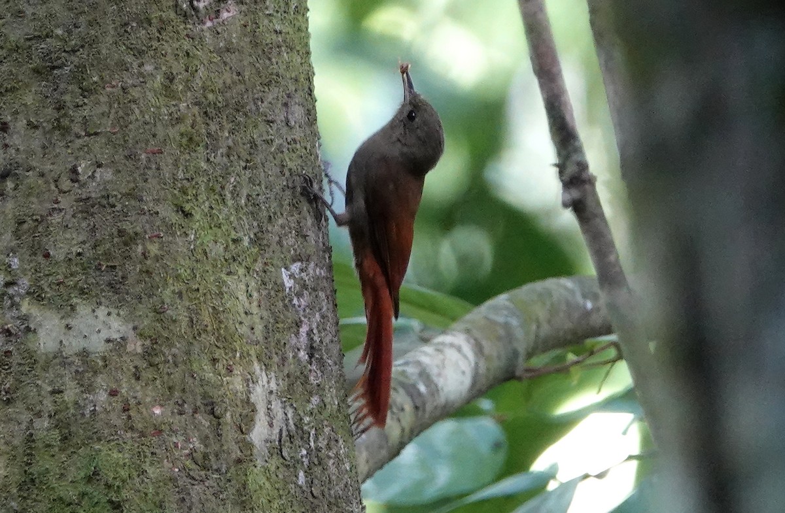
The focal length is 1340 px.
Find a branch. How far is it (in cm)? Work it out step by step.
Position in the image: (481, 357)
Edge pixels: (356, 444), (594, 281)
Span in the image = √((594 − 356)² + (444 − 281)²) = 288 px
Physical span ≈ 11.7 cm
Depth = focal length × physical span ÷ span in the image = 1340 × 11.7 ÷ 288 = 54.4 cm
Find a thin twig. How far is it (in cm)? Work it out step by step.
Position in the image: (573, 363)
Edge pixels: (519, 376), (617, 351)
Span in the image = √((617 − 519)² + (376 − 351)²) = 101 px
Physical span ≈ 4.2 cm
Depth = focal length × physical span ÷ span in the image = 1340 × 4.2 ÷ 101 = 55.7 cm
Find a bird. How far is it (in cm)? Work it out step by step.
Position in the image: (385, 232)
Edge pixels: (360, 433), (404, 63)
Span in the image = √((404 − 360)² + (433 − 63)²) = 373 px
Physical span ≈ 16.2 cm
Depth = focal length × physical span ÷ span in the image = 1340 × 16.2 ÷ 373 = 58.2 cm
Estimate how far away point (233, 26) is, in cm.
39.4
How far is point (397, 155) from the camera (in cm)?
60.2
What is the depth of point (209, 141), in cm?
38.0
